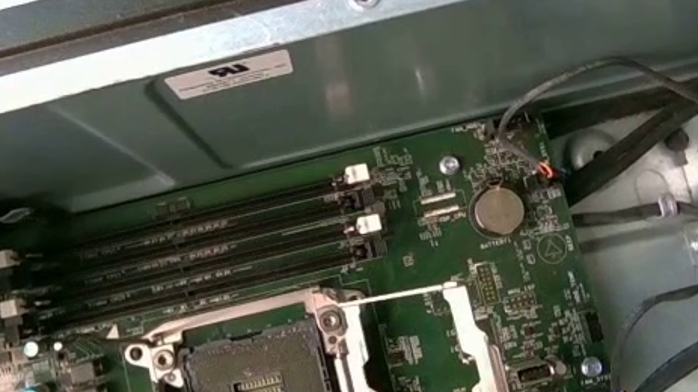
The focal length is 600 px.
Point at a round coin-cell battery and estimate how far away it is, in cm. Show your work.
Position in the image: (493, 207)
Opposite edges: (475, 202), (523, 220)
Size in the image = √((523 − 475)² + (220 − 202)²) = 51 px
Actual size ≈ 2.1 cm
Distance from the camera = focal length × actual size ÷ size in the image = 600 × 2.1 ÷ 51 = 24.7 cm
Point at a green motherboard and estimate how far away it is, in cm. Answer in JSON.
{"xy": [416, 330], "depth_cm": 24.7}
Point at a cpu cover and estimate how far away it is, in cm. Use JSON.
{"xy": [481, 367], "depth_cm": 24.4}
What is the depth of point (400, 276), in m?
0.25
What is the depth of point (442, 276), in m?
0.25
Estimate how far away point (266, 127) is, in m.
0.20
